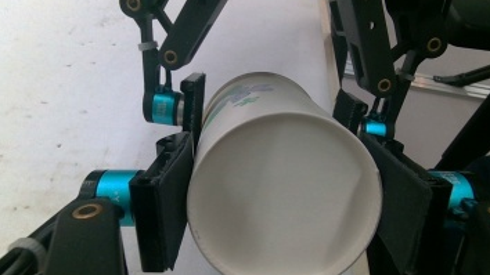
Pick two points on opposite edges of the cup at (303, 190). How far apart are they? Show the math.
True span ~ 5.0 cm
Edges: (194, 164), (380, 209)
Span in pixels = sqrt((380 - 194)**2 + (209 - 164)**2) = 191 px
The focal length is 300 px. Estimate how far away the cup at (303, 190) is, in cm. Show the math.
Depth = focal length * true span / span in pixels = 300 * 5.0 / 191 = 7.9 cm
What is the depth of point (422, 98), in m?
1.120
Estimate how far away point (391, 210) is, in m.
0.084
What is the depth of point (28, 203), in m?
0.184
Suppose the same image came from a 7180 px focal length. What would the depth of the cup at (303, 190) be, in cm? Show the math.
Depth = focal length * true span / span in pixels = 7180 * 5.0 / 191 = 188.0 cm
